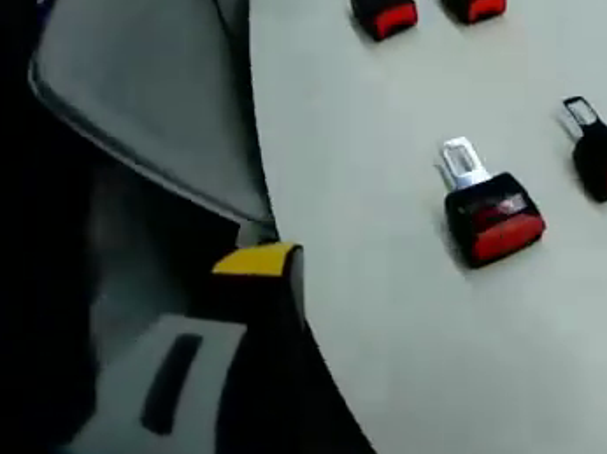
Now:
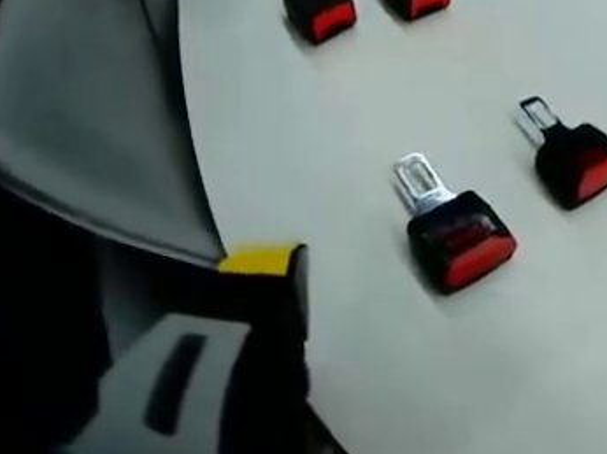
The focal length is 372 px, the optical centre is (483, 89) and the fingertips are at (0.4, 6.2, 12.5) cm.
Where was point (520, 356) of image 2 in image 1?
[546, 333]
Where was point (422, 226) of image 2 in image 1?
[459, 202]
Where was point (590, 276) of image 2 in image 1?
out of view
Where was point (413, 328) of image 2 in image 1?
[441, 298]
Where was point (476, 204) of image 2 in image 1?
[511, 185]
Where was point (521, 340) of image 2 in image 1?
[549, 318]
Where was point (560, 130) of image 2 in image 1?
[598, 127]
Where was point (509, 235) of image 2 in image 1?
[539, 216]
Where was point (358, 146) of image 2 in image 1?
[408, 133]
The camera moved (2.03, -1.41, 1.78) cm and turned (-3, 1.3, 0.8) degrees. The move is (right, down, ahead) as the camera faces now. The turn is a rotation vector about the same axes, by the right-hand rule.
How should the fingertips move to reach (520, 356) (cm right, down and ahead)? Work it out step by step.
In image 1: (546, 333)
Lens distortion: too large to triangulate
Depth ≈ 16.5 cm
Right of the camera ≈ 2.0 cm
Down from the camera ≈ 14.7 cm
Offset = (right, down, depth) - fingertips = (2.0, 14.7, 16.5) - (0.4, 6.2, 12.5) = (1.6, 8.5, 4.0) cm
Between the fingers? no
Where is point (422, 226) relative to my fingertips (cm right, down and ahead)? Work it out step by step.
In image 1: (459, 202)
Lens distortion: too large to triangulate
Depth ≈ 18.7 cm
Right of the camera ≈ -3.2 cm
Down from the camera ≈ 7.3 cm
Offset = (right, down, depth) - fingertips = (-3.2, 7.3, 18.7) - (0.4, 6.2, 12.5) = (-3.6, 1.1, 6.2) cm
Between the fingers? no
